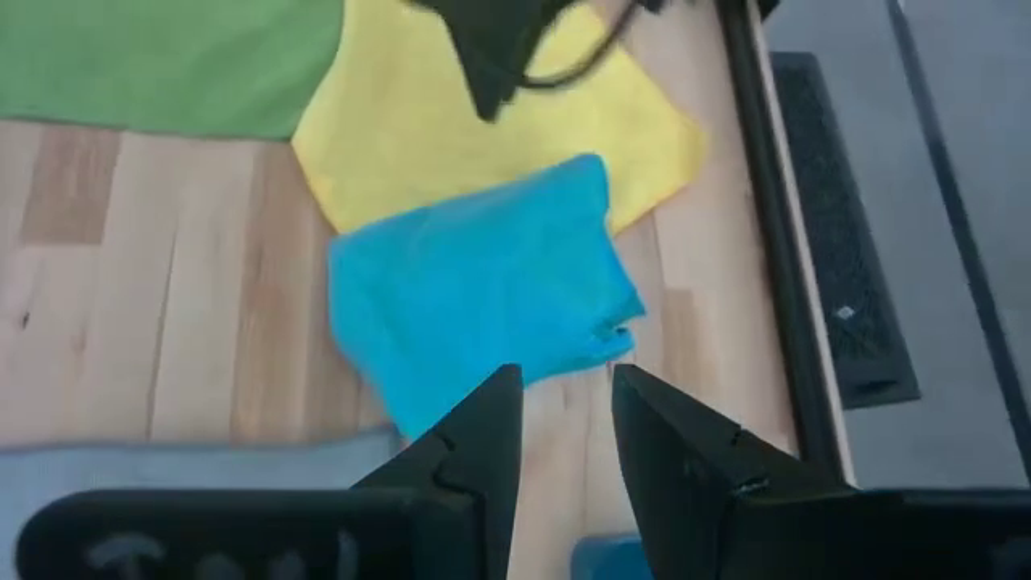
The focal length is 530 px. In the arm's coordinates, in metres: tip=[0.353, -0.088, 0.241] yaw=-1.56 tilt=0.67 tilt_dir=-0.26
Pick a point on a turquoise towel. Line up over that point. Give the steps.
Turquoise towel: pixel (480, 284)
Going straight down, the gripper lands at: (454, 427)
Error right in the image ≈ 0.011 m
Error up in the image ≈ 0.091 m
Image right, in the arm's axes = (cos(yaw), sin(yaw)) = (cos(-1.56), sin(-1.56)) = (0.011, -1.000)
Image up, in the arm's axes = (-sin(yaw), cos(yaw)) = (1.000, 0.011)
Move = error right × image right + error up × image up = 0.011 × (0.011, -1.000) + 0.091 × (1.000, 0.011) = (0.091, -0.010) m
New position = tip + move = (0.353, -0.088) + (0.091, -0.010) = (0.444, -0.098) m
Distance to move = √(0.091² + (-0.010)²) = 0.092 m
Lined up before the move (within 0.02 m)? 0.092 ≥ 0.02, so no
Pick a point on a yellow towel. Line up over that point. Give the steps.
Yellow towel: pixel (395, 145)
Going straight down, the gripper lands at: (454, 427)
Error right in the image ≈ -0.053 m
Error up in the image ≈ 0.208 m
Image right, in the arm's axes = (cos(yaw), sin(yaw)) = (cos(-1.56), sin(-1.56)) = (0.011, -1.000)
Image up, in the arm's axes = (-sin(yaw), cos(yaw)) = (1.000, 0.011)
Move = error right × image right + error up × image up = -0.053 × (0.011, -1.000) + 0.208 × (1.000, 0.011) = (0.207, 0.055) m
New position = tip + move = (0.353, -0.088) + (0.207, 0.055) = (0.560, -0.033) m
Distance to move = √(0.207² + 0.055²) = 0.214 m
Lined up before the move (within 0.02 m)? 0.214 ≥ 0.02, so no
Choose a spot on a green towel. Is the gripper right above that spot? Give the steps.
Green towel: pixel (187, 66)
Going straight down, the gripper lands at: (454, 427)
Error right in the image ≈ -0.205 m
Error up in the image ≈ 0.252 m
Image right, in the arm's axes = (cos(yaw), sin(yaw)) = (cos(-1.56), sin(-1.56)) = (0.011, -1.000)
Image up, in the arm's axes = (-sin(yaw), cos(yaw)) = (1.000, 0.011)
Move = error right × image right + error up × image up = -0.205 × (0.011, -1.000) + 0.252 × (1.000, 0.011) = (0.250, 0.208) m
New position = tip + move = (0.353, -0.088) + (0.250, 0.208) = (0.603, 0.120) m
Distance to move = √(0.250² + 0.208²) = 0.325 m
Lined up (within 0.02 m)? 0.325 ≥ 0.02, so no
